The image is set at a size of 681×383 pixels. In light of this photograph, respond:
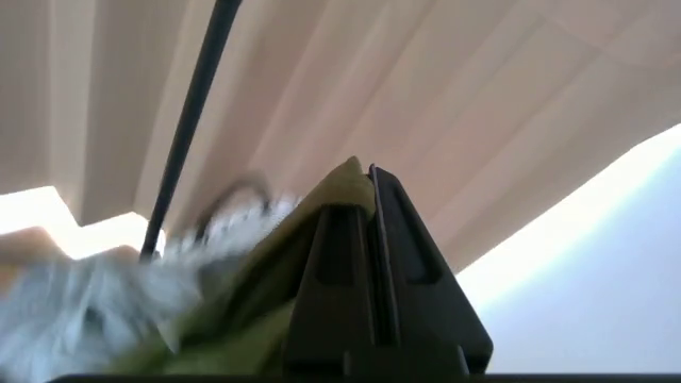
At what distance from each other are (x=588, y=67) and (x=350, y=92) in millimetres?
407

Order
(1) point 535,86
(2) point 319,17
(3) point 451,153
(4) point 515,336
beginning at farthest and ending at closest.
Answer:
1. (4) point 515,336
2. (3) point 451,153
3. (1) point 535,86
4. (2) point 319,17

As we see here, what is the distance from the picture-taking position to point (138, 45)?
546 millimetres

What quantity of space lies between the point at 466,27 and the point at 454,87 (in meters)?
0.102

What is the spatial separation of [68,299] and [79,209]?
59.9 centimetres

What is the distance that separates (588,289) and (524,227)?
0.673 ft

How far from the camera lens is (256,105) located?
0.624m

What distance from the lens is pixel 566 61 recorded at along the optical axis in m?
0.578

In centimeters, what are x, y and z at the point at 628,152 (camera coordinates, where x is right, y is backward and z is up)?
(60.3, -71.9, 8.1)

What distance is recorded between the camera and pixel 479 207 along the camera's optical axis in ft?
2.750

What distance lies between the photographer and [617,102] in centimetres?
63.7

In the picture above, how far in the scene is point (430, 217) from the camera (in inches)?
33.42

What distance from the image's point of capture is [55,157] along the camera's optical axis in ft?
2.337

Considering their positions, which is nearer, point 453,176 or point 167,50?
point 167,50

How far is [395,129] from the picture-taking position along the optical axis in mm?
667

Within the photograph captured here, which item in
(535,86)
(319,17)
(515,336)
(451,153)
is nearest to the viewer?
(319,17)

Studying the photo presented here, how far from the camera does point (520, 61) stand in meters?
0.577

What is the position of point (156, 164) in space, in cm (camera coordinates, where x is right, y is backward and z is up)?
(-39.9, -75.5, 6.0)

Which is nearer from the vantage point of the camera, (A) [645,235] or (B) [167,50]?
(B) [167,50]

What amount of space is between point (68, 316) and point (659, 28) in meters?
0.857

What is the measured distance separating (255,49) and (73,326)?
43.8 centimetres

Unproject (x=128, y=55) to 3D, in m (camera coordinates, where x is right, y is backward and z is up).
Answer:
(-0.338, -0.550, 0.217)

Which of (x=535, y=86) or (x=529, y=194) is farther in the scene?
(x=529, y=194)
